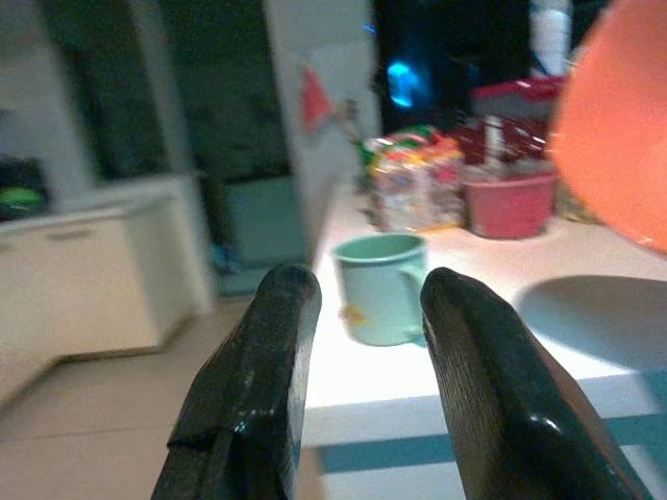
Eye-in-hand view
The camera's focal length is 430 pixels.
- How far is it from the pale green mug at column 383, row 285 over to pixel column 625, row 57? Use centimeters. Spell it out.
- Twenty-two centimetres.
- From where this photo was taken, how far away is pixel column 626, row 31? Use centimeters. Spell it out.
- Twenty-seven centimetres.
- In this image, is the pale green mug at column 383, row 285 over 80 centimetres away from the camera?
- No.
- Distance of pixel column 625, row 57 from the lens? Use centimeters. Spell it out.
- Twenty-seven centimetres.
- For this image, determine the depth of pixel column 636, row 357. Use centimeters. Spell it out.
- Twenty-eight centimetres.
